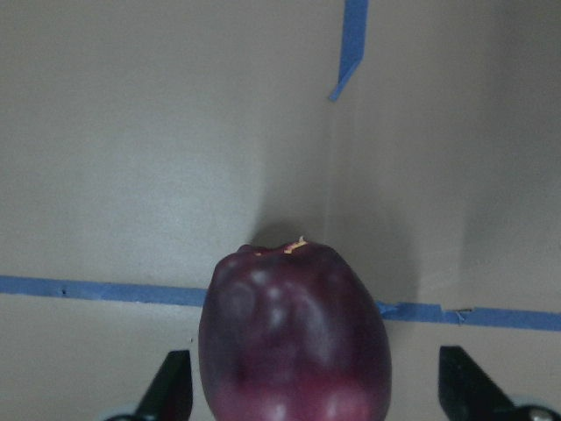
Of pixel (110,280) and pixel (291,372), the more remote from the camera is pixel (110,280).
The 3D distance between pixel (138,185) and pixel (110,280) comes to 5 centimetres.
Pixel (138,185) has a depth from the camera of 19 centimetres.
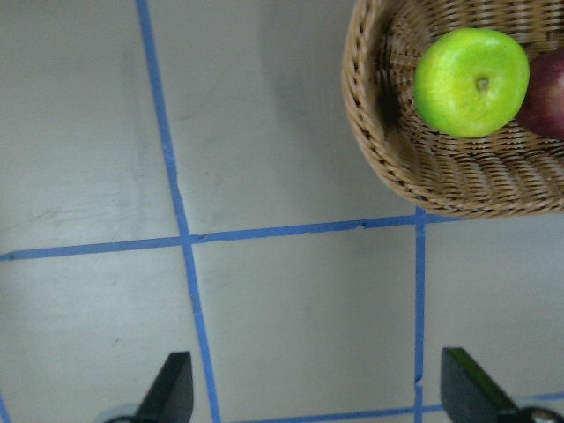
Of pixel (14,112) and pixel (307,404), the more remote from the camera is pixel (307,404).
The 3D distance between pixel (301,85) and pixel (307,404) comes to 35 centimetres.
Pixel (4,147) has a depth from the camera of 38 centimetres.
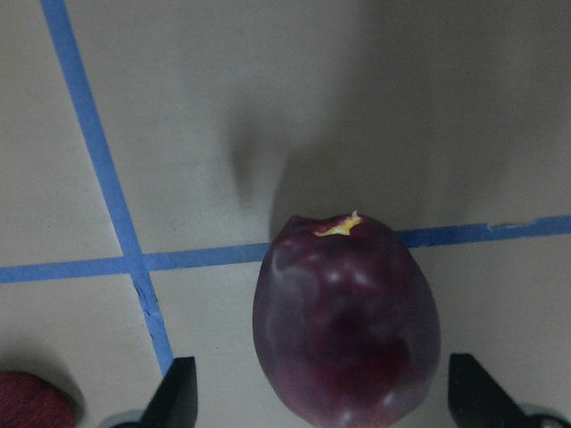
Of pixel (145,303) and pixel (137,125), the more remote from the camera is pixel (145,303).
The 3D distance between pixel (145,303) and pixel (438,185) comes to 16 centimetres.
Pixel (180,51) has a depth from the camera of 17 centimetres.
